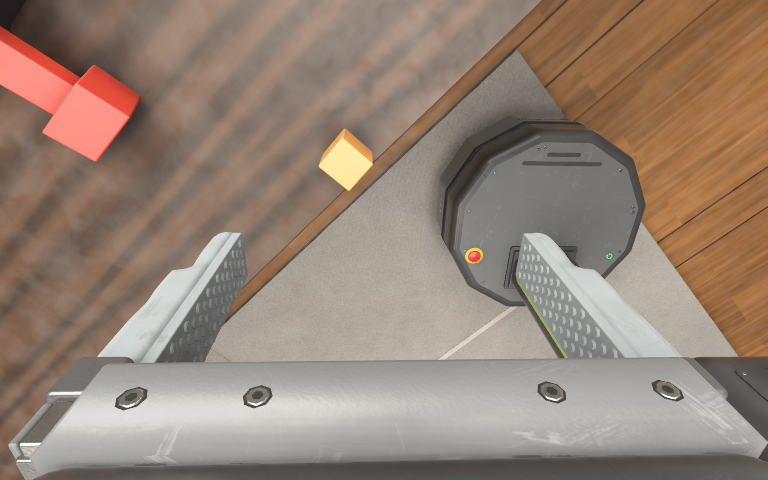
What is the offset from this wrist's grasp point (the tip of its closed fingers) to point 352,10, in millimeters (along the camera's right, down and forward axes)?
(-30, -223, 217)

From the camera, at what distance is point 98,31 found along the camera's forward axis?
0.381 m

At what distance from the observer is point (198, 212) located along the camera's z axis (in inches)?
18.27

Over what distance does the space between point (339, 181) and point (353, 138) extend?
0.169ft

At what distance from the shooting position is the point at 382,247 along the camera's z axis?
1.337 meters

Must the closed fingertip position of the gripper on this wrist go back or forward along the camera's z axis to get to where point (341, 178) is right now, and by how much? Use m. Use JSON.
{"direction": "forward", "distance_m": 0.237}

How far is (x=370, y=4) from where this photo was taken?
14.94 inches

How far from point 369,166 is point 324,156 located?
0.157ft

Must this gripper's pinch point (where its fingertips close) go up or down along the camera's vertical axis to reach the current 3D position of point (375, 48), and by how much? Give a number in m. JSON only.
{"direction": "up", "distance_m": 0.195}

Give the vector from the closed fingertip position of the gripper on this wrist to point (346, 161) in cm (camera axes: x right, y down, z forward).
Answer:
(-3.7, -8.3, 23.0)

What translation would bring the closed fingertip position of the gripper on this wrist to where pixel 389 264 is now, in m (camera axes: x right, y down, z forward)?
(0.019, 0.077, 1.203)

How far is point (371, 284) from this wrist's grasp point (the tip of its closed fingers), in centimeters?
124.5

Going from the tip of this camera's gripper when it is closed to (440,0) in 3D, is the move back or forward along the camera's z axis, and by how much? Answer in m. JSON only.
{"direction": "forward", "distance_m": 0.216}

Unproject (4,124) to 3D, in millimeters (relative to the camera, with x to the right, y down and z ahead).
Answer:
(-391, -119, 414)

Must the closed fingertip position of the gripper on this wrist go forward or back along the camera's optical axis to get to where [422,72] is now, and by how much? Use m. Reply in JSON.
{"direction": "forward", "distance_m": 0.243}

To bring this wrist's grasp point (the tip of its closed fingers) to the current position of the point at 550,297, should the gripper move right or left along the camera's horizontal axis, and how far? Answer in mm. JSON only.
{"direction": "right", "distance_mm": 57}

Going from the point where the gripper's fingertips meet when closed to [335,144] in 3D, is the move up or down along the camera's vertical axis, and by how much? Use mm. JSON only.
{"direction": "up", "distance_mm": 99}

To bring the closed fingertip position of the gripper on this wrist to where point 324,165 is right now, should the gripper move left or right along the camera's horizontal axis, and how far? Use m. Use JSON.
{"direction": "left", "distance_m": 0.058}

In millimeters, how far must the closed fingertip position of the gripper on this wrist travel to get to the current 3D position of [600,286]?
78

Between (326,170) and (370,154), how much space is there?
0.053 meters
